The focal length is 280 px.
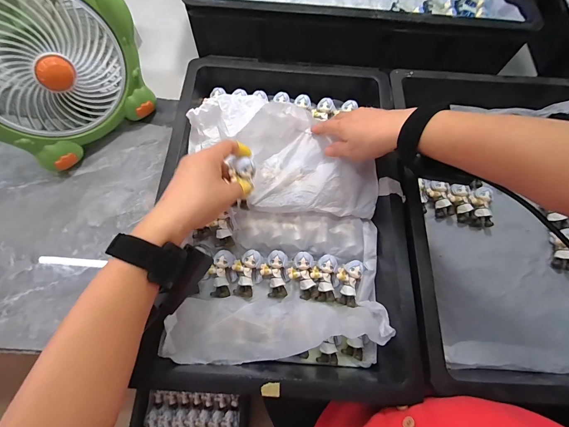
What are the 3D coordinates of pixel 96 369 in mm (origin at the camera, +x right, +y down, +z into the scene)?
(-147, 122, 214)

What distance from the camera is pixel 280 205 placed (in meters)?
0.396

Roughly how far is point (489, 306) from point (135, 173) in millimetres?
571

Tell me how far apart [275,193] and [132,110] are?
0.962 ft

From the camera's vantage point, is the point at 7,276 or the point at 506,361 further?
the point at 7,276

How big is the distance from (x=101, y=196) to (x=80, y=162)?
3.33 inches

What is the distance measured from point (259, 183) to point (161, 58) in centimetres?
39.4

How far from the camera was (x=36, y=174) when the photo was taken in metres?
0.456

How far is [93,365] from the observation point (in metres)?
0.213

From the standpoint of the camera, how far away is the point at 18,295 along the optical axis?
38.9cm

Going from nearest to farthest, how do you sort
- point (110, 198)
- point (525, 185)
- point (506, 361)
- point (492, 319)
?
point (525, 185) < point (506, 361) < point (492, 319) < point (110, 198)

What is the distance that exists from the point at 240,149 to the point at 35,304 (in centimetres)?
36.3

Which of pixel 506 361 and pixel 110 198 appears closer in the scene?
pixel 506 361

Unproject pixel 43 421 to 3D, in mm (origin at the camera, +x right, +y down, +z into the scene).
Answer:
(-160, 138, 181)

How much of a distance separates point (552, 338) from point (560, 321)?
0.032 meters

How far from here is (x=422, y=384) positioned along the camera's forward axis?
0.281m

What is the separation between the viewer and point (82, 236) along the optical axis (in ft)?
1.372

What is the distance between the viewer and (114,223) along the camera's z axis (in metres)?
0.428

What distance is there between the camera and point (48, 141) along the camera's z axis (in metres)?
0.405

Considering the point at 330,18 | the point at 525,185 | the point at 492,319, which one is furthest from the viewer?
the point at 330,18

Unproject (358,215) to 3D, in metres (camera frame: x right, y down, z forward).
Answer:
(0.105, 0.003, 0.403)

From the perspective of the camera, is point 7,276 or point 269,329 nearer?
point 269,329

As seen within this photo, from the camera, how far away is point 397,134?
306mm
